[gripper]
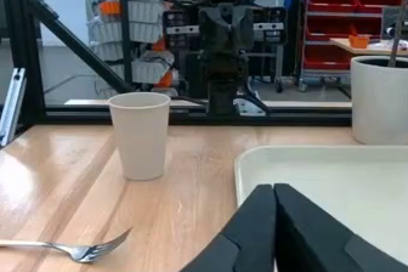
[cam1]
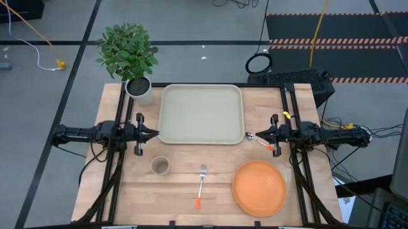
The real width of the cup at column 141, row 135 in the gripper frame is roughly 66 mm.
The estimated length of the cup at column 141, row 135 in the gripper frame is 120 mm.
